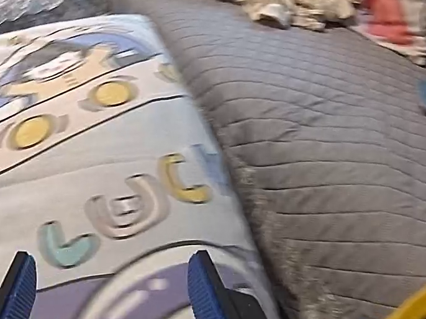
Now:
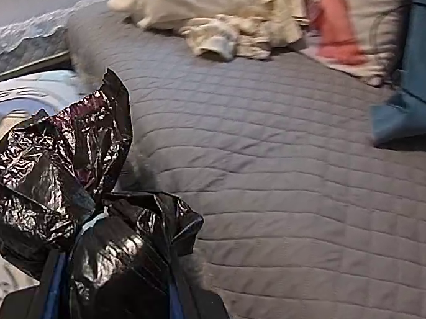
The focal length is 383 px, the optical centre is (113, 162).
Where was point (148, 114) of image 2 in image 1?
[213, 68]
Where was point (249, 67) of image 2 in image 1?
[305, 36]
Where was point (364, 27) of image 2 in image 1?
[413, 10]
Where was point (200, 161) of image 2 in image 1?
[272, 112]
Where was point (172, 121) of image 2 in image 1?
[240, 75]
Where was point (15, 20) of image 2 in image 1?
out of view
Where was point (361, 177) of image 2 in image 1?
[419, 140]
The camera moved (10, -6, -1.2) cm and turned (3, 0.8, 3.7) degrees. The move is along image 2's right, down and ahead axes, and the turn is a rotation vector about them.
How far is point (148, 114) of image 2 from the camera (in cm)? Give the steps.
Match in image 1: (213, 68)
Lens distortion: too large to triangulate
Estimated depth ≈ 68.3 cm
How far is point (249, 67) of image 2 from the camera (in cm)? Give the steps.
Match in image 1: (305, 36)
Lens distortion: too large to triangulate
Estimated depth ≈ 72.8 cm
